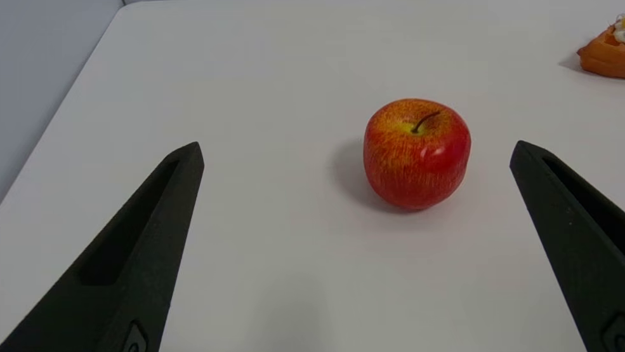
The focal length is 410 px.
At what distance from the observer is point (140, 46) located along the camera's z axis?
0.50m

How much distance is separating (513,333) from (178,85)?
15.19 inches

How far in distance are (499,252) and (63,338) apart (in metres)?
0.28

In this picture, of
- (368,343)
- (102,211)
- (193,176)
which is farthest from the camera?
(102,211)

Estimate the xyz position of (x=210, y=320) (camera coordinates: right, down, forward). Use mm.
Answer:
(-66, 94, 269)

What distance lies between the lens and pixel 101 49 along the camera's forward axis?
1.646ft

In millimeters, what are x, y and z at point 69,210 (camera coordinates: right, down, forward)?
(-195, 28, 337)

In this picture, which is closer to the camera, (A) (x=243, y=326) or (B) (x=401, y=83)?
(A) (x=243, y=326)

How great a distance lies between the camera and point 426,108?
0.966 feet

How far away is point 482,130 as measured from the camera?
1.229ft

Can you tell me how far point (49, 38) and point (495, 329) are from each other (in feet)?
1.60

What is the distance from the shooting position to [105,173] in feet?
1.19

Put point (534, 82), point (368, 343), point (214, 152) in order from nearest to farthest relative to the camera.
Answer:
point (368, 343) → point (214, 152) → point (534, 82)

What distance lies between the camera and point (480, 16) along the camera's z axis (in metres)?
0.52

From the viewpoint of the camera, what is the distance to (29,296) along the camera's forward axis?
0.29 m

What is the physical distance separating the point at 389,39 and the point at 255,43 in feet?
0.53

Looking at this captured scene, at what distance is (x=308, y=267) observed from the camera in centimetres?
29.1

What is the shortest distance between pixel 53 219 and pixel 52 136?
0.353ft

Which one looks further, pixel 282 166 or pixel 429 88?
pixel 429 88

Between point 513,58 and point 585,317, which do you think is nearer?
point 585,317

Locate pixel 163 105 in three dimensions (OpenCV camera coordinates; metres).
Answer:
(-0.151, -0.072, 0.424)

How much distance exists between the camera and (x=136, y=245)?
0.08 metres

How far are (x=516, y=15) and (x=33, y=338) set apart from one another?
0.60 metres
